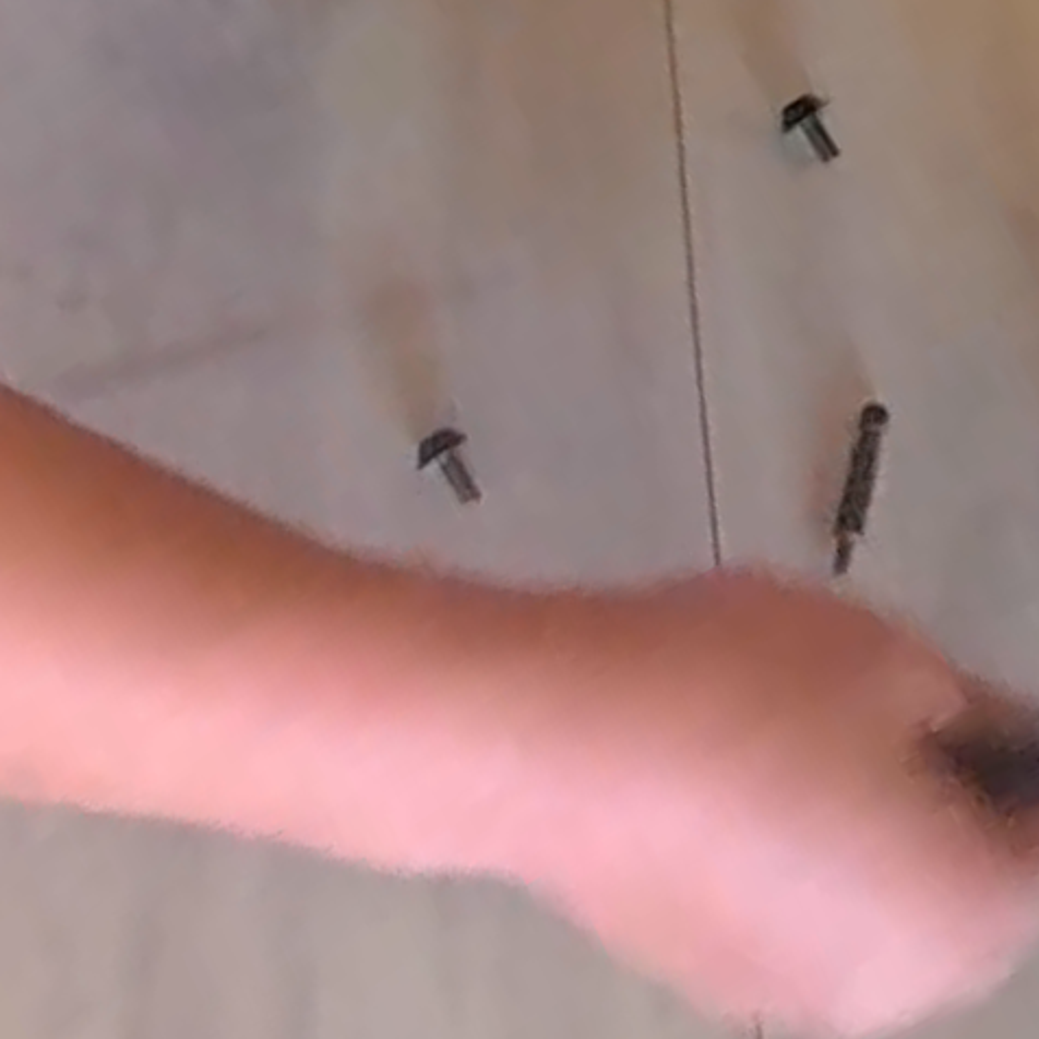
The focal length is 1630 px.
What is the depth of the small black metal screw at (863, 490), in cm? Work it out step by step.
Edges: (878, 402), (837, 579)
True span ≈ 4.6 cm
Span in pixels = √((878 − 837)² + (579 − 402)²) = 182 px
Distance = focal length × true span ÷ span in pixels = 1630 × 4.6 ÷ 182 = 41.2 cm
